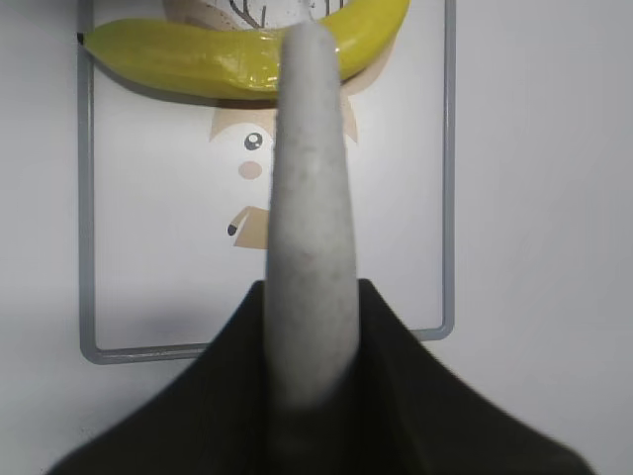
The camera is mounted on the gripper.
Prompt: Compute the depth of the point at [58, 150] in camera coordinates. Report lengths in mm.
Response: 266 mm

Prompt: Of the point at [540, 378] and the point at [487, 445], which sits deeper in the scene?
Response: the point at [540, 378]

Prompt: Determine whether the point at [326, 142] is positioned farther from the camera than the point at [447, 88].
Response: no

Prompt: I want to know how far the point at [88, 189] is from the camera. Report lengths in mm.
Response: 268 mm

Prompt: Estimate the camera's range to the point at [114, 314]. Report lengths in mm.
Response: 272 mm

